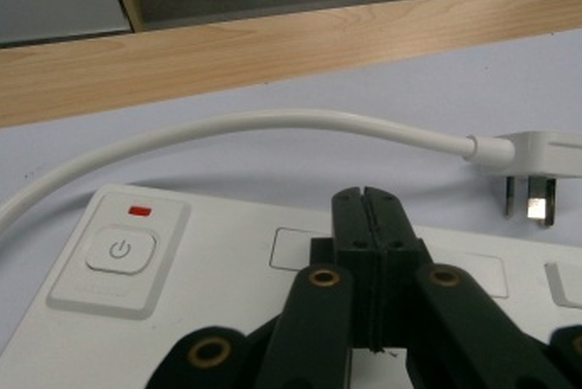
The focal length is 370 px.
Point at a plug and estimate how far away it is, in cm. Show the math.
Location: (554, 155)
Opposite edges: (536, 218), (545, 131)
Size in pixels = √((545 - 536)² + (218 - 131)²) = 87 px
Physical size ≈ 3.4 cm
Depth = focal length × physical size / size in pixels = 370 × 3.4 / 87 = 14.5 cm
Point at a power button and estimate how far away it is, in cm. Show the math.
Location: (120, 253)
Opposite edges: (91, 246), (153, 255)
Size in pixels = √((153 - 91)² + (255 - 246)²) = 63 px
Physical size ≈ 1.8 cm
Depth = focal length × physical size / size in pixels = 370 × 1.8 / 63 = 10.6 cm
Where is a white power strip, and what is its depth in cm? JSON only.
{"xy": [177, 263], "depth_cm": 10.9}
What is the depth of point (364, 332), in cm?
7.7
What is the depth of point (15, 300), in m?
0.12
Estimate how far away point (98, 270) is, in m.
0.10
